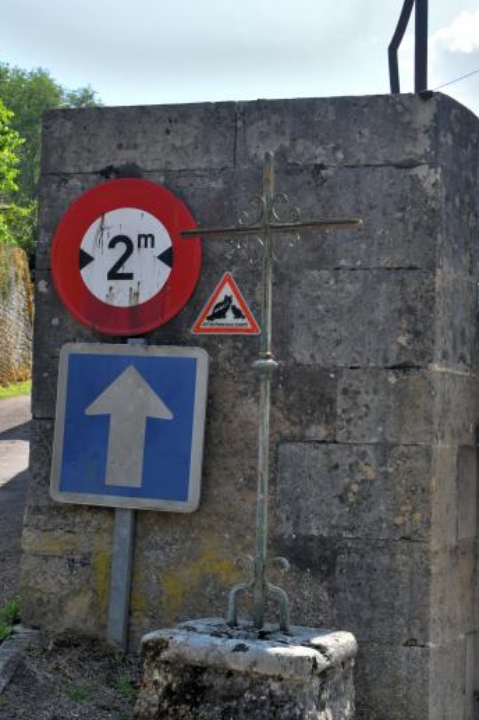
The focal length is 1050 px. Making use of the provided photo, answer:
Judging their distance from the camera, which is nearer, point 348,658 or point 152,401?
point 348,658

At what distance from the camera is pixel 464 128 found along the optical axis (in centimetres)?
523

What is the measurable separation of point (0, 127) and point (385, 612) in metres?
19.2

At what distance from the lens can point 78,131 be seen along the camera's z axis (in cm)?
557

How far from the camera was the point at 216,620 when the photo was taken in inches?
163

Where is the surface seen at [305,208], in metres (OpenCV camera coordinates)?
(0.33, -0.75, 5.17)

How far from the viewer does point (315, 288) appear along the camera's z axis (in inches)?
202

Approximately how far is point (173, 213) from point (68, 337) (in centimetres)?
86

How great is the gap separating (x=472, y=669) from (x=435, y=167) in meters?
2.53

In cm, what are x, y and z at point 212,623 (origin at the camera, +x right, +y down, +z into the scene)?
(-11, 102, 407)

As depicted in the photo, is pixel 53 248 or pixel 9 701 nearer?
pixel 9 701

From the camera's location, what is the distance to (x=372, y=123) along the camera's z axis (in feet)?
16.7

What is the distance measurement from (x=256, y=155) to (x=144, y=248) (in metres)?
0.74

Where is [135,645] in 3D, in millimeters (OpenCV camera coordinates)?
(-520, 1431, 5254)

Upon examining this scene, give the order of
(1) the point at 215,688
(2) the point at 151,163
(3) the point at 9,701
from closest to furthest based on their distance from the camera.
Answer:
(1) the point at 215,688
(3) the point at 9,701
(2) the point at 151,163

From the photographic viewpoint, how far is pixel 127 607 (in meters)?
5.26

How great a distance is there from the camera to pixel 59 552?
5.43 metres

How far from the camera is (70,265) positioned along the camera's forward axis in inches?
214

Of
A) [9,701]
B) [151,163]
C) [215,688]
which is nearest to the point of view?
[215,688]

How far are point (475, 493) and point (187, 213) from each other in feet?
6.78

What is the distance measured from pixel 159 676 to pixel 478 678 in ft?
7.35

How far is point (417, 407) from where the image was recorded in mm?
4924

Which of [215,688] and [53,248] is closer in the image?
[215,688]
